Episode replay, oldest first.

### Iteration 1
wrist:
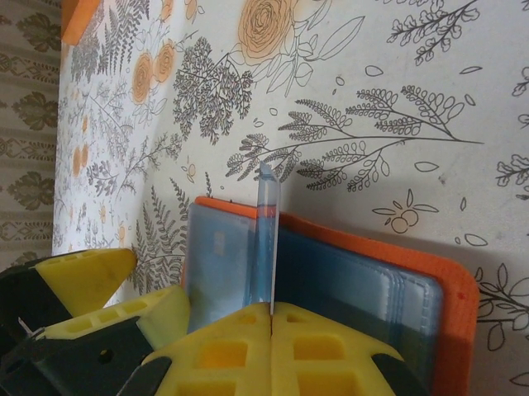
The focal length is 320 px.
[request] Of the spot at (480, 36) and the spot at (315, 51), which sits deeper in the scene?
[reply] the spot at (315, 51)

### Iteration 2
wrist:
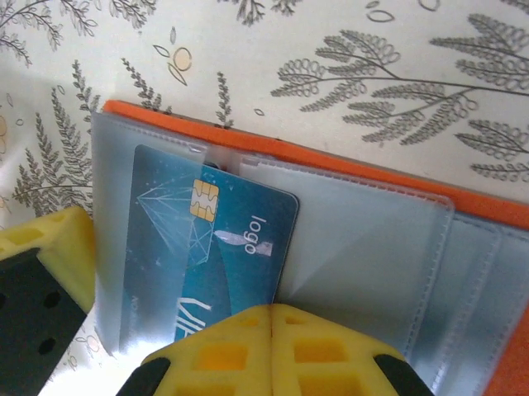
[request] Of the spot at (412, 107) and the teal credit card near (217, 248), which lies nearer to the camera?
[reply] the spot at (412, 107)
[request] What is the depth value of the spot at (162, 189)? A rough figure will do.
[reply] approx. 11cm
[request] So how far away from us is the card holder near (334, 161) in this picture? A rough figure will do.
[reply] approx. 9cm

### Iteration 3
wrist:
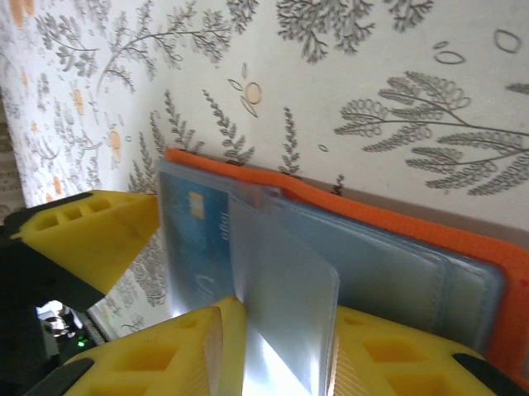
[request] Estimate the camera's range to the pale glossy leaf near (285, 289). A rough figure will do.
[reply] approx. 11cm
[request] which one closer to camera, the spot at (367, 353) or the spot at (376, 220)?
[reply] the spot at (367, 353)

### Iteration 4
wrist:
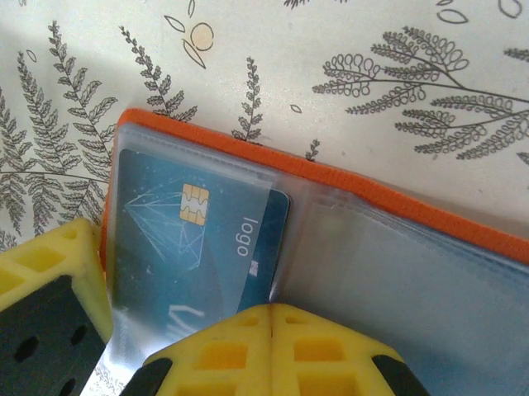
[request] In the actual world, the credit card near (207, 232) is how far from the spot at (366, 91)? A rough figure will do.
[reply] approx. 6cm
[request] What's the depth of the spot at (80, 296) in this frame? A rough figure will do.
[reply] approx. 9cm
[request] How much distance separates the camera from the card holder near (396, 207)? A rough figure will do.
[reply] approx. 8cm

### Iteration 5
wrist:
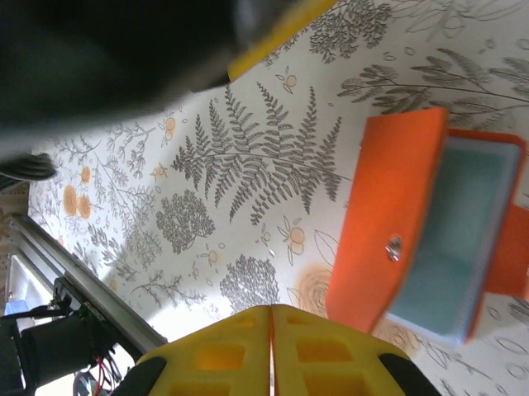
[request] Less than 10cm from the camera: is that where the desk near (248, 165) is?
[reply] no
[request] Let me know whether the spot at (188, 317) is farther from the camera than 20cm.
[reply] yes
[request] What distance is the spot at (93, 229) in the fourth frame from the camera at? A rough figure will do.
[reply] approx. 12cm
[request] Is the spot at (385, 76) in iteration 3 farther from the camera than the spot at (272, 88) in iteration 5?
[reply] no

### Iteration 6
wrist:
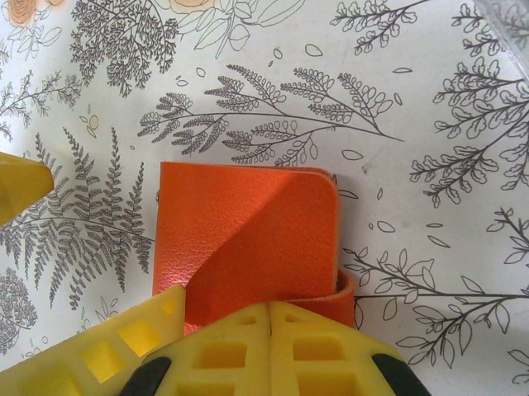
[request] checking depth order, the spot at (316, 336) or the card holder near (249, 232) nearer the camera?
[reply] the spot at (316, 336)
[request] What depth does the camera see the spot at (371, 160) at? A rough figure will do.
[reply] approx. 9cm
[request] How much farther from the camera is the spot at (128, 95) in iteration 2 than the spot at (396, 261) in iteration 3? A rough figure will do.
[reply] 4cm
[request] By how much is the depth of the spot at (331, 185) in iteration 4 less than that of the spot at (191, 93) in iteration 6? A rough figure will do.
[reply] 4cm
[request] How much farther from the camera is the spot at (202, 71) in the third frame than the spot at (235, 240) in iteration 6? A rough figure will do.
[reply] 3cm
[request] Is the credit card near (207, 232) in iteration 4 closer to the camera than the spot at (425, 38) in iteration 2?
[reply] no
